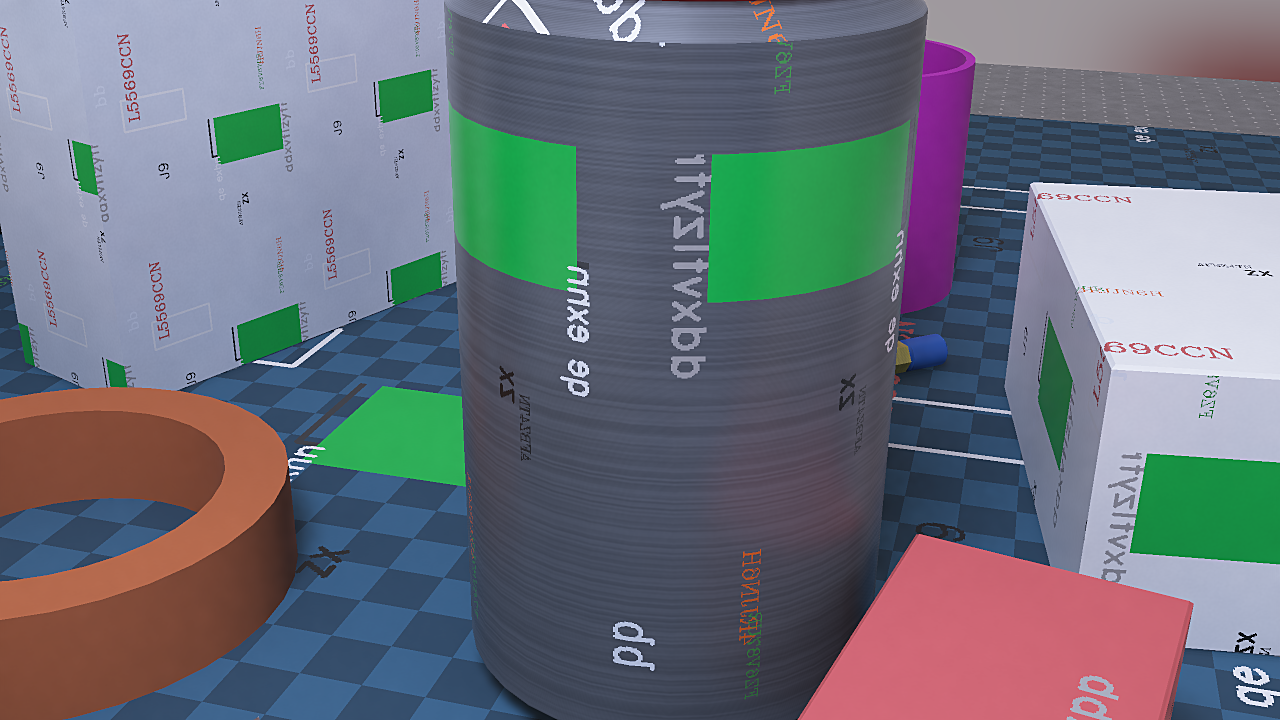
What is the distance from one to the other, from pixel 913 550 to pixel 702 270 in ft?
0.247

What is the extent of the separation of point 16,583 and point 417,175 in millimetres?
223

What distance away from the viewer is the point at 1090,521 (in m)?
0.279

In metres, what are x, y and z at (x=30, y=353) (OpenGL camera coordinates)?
(-0.182, 0.002, -0.412)

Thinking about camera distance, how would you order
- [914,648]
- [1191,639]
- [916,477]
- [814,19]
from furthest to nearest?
[916,477] → [1191,639] → [914,648] → [814,19]

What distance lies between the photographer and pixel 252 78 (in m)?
0.393

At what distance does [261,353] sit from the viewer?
0.421 meters

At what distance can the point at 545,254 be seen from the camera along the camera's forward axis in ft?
0.722

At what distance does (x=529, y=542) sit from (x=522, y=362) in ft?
0.113

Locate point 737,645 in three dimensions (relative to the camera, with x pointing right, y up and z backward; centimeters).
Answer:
(1.7, -5.0, -24.3)

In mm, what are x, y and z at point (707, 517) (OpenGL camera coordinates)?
(11, -26, -232)

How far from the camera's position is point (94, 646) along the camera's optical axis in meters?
0.261

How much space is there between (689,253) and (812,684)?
9.1 cm

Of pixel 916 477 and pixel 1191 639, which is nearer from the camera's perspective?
pixel 1191 639

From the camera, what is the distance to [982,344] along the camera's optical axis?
438 mm

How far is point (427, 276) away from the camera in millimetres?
472

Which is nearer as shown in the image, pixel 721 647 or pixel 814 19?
pixel 814 19

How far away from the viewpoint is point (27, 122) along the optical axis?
0.372 metres

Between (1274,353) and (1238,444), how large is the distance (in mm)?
20

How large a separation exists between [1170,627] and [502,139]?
137mm

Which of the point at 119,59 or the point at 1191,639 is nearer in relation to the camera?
the point at 1191,639

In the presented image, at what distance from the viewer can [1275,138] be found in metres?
0.685

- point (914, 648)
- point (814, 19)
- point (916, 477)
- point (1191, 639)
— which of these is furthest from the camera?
point (916, 477)
